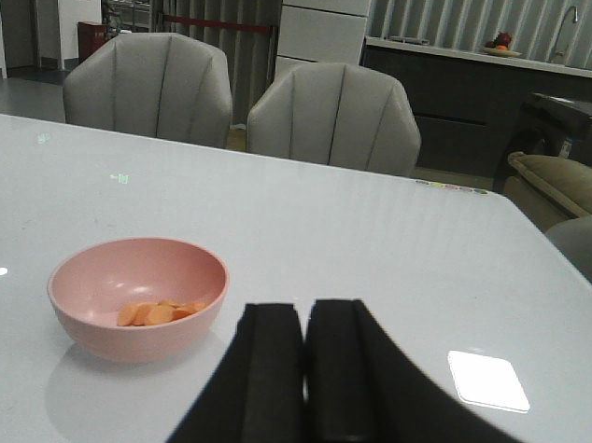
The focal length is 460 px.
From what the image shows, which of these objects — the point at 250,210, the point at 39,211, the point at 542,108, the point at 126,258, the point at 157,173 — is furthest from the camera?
the point at 542,108

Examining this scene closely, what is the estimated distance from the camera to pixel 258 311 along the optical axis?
0.113 m

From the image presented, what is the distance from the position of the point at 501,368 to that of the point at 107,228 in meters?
0.457

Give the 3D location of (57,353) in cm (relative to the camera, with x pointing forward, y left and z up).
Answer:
(36.3, 18.5, -10.3)

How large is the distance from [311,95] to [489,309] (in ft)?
2.882

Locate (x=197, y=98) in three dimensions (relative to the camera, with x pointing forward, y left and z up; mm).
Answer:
(1262, 272, 341)

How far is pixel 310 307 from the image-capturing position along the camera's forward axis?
460 millimetres

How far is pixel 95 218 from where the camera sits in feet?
1.907

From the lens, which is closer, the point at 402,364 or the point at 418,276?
the point at 402,364

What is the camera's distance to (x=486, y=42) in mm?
2885

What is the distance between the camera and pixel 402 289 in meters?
0.515

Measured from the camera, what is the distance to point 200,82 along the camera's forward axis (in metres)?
1.257

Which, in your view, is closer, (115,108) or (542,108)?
(115,108)

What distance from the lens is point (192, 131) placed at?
4.198 feet

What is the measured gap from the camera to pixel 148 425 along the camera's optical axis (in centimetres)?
31.3

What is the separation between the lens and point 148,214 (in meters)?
0.613

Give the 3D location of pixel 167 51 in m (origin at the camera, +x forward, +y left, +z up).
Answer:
(1.289, 0.361, 0.479)

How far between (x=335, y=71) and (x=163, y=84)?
48.7 cm

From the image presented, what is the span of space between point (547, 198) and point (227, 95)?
0.937 metres

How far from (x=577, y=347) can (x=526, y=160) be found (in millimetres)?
1139

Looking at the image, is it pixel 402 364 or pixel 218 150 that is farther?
pixel 218 150

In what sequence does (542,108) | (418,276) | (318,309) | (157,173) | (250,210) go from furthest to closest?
(542,108) > (157,173) > (250,210) > (418,276) > (318,309)

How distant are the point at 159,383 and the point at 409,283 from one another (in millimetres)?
300
